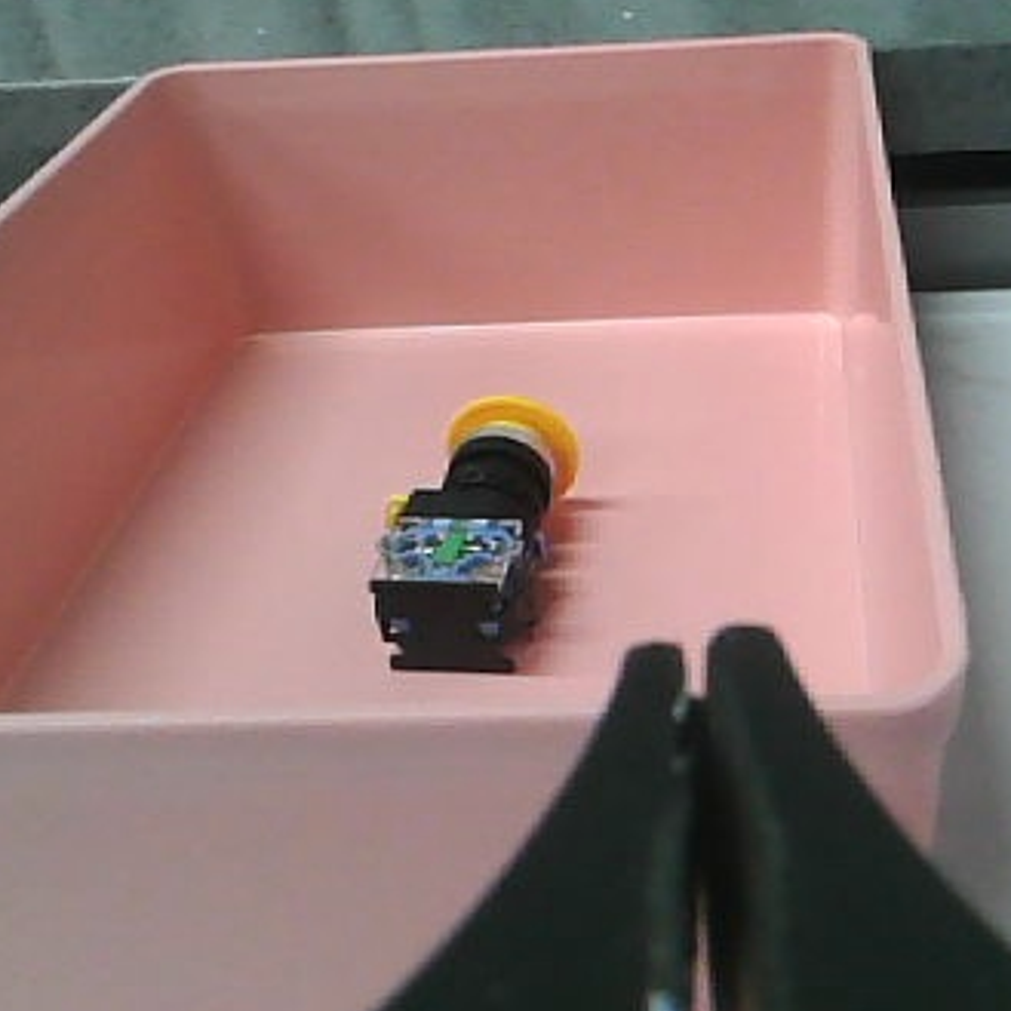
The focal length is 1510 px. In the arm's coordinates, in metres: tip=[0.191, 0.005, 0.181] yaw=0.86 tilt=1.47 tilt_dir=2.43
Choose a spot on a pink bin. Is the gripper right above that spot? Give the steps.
Pink bin: pixel (96, 815)
Going straight down, the gripper lands: below the image
Gap right in the image ≈ -0.101 m
Gap up in the image ≈ 0.088 m
Image right, in the arm's axes = (cos(yaw), sin(yaw)) = (cos(0.86), sin(0.86)) = (0.652, 0.758)
Image up, in the arm's axes = (-sin(yaw), cos(yaw)) = (-0.758, 0.652)
Move = gap right × image right + gap up × image up = -0.101 × (0.652, 0.758) + 0.088 × (-0.758, 0.652) = (-0.133, -0.019) m
New position = tip + move = (0.191, 0.005) + (-0.133, -0.019) = (0.058, -0.014) m
Length of the move = √((-0.133)² + (-0.019)²) = 0.134 m
Lined up (within 0.02 m)? 0.134 ≥ 0.02, so no
